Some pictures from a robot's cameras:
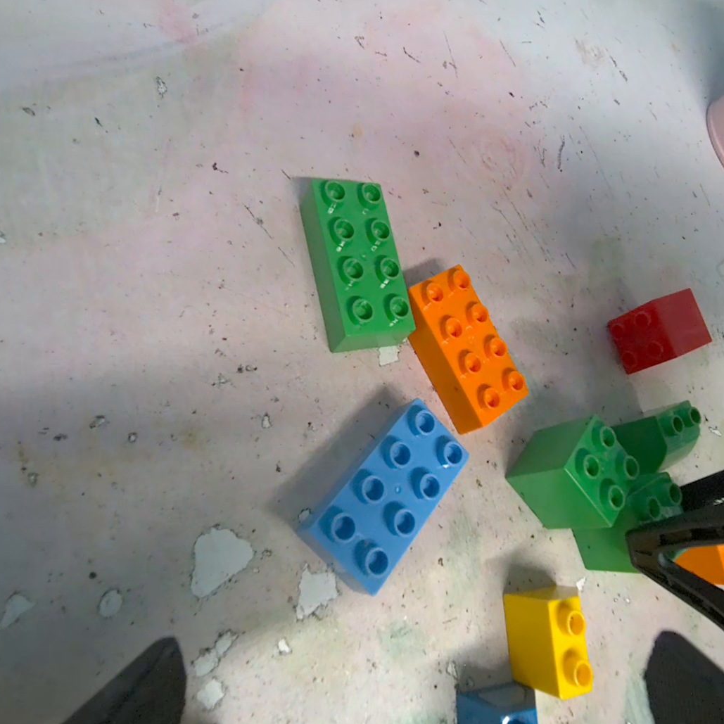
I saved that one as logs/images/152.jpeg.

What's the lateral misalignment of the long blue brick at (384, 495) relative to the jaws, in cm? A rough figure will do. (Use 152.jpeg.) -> left by 1
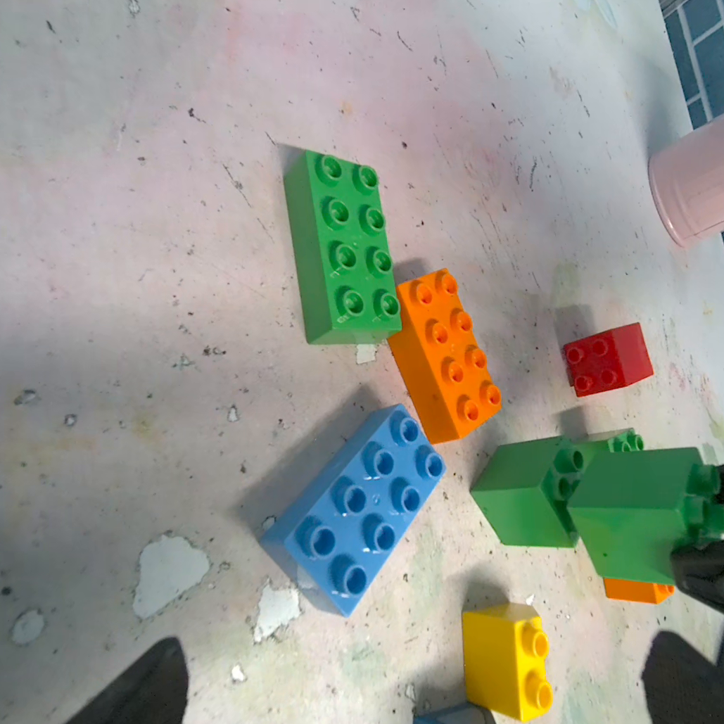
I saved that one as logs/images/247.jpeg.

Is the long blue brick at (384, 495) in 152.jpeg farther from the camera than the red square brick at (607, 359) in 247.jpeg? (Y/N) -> N.
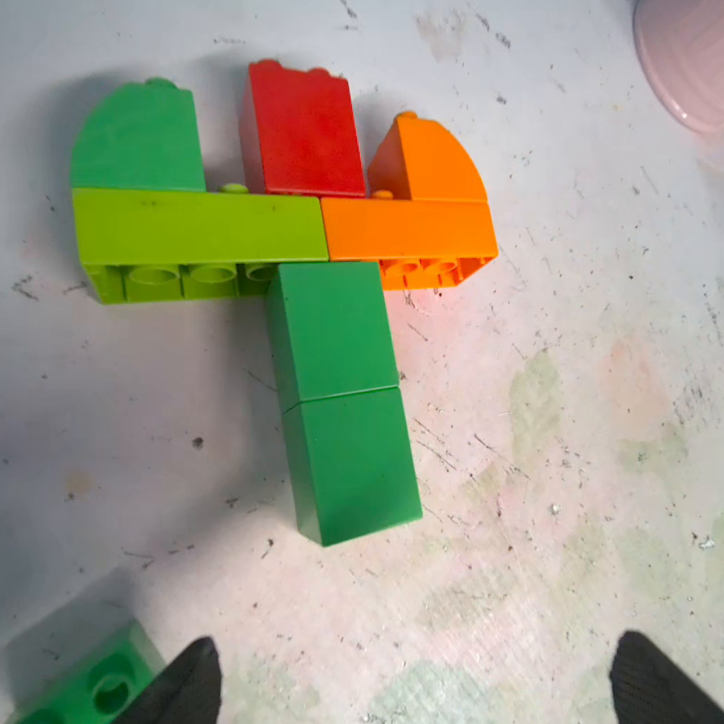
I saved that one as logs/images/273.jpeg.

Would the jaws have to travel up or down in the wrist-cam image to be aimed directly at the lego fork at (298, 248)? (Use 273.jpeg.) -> up
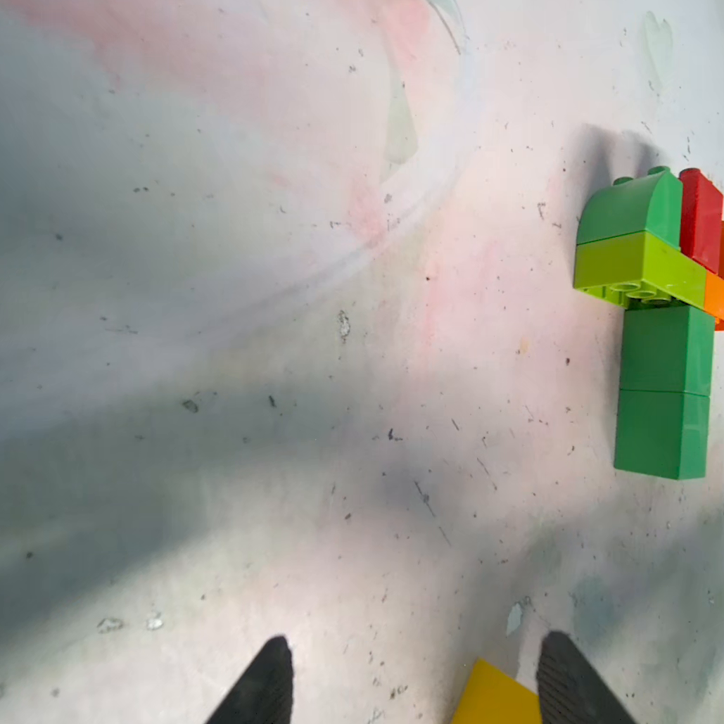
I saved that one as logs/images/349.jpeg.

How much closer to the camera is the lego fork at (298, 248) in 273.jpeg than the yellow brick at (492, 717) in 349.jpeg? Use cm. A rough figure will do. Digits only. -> 3
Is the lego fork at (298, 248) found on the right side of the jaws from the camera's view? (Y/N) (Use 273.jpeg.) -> N.
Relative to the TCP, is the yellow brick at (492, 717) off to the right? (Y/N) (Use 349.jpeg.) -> Y.
